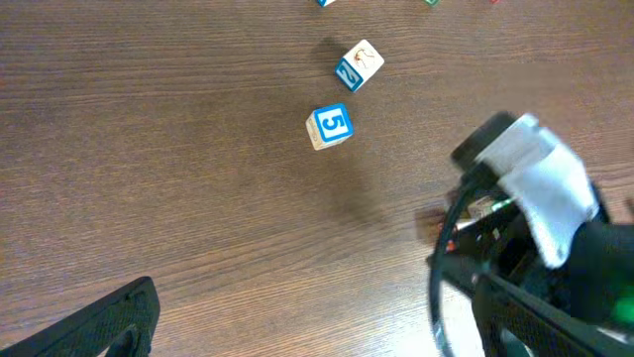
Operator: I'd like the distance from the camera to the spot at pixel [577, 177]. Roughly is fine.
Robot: about 0.17 metres
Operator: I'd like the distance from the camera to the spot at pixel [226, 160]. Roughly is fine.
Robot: about 0.29 metres
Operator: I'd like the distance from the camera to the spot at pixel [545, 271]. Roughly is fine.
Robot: about 0.17 metres
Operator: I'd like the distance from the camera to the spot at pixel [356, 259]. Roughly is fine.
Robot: about 0.30 metres
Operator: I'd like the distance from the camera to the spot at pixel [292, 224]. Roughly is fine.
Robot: about 0.29 metres
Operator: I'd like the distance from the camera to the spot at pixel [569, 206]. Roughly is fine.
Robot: about 0.17 metres
